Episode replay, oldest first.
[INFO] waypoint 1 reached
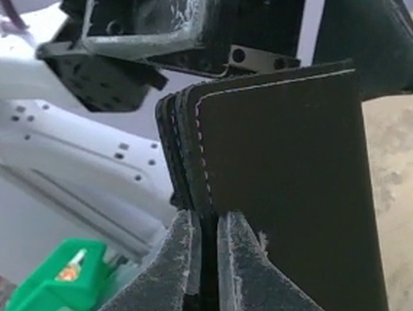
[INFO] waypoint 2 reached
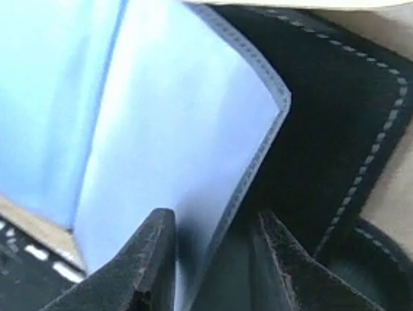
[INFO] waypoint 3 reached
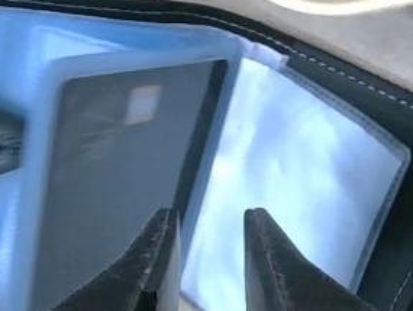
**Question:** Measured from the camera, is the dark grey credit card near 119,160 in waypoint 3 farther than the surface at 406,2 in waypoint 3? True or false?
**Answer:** true

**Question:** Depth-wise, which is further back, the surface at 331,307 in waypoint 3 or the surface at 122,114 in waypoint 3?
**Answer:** The surface at 122,114 in waypoint 3 is the more distant one.

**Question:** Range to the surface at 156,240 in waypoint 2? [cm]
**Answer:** Around 11.9 cm.

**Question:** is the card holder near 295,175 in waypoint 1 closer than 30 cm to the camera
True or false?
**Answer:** true

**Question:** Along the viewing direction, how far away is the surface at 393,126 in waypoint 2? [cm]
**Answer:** Its depth is about 13.3 cm.

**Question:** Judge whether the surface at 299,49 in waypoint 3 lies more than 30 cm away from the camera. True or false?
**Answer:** false

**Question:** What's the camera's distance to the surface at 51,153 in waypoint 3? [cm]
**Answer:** The surface at 51,153 in waypoint 3 sits about 15.0 cm away.

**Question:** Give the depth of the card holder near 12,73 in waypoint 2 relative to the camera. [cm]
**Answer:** I'd say 18.3 cm.

